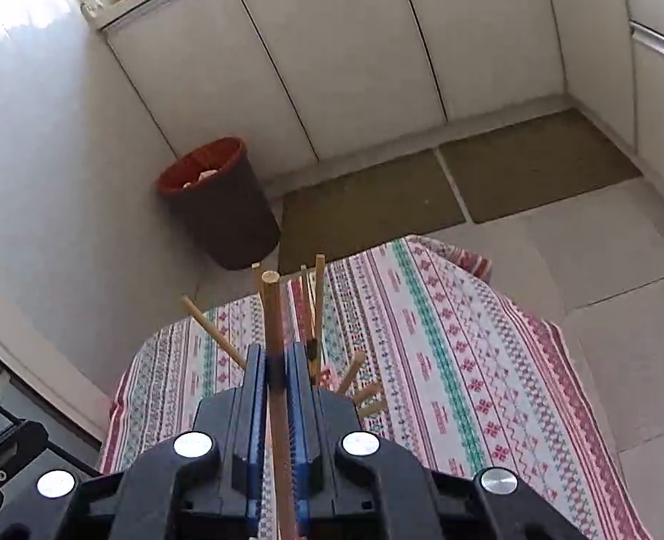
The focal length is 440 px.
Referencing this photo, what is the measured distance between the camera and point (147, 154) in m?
1.11

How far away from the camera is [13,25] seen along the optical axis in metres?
0.65

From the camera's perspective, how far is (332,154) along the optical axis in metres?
1.28

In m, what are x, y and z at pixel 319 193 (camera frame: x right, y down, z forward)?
(-0.038, -0.234, 1.340)

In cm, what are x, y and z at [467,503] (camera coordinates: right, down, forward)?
(2.4, 4.0, 6.6)

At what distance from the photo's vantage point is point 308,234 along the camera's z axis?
3.986 feet

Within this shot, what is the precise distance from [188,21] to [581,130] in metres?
1.14

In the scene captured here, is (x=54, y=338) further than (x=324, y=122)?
No

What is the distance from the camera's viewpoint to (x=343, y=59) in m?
1.08

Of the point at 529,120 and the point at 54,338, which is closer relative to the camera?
the point at 54,338

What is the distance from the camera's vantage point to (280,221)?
1310mm

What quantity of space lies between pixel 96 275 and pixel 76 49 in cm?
58.3

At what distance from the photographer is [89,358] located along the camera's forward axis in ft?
2.41

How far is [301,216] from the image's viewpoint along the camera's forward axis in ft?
4.24

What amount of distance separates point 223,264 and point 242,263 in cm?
6.1

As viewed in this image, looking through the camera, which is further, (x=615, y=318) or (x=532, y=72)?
(x=532, y=72)

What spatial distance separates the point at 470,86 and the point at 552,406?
99.4cm
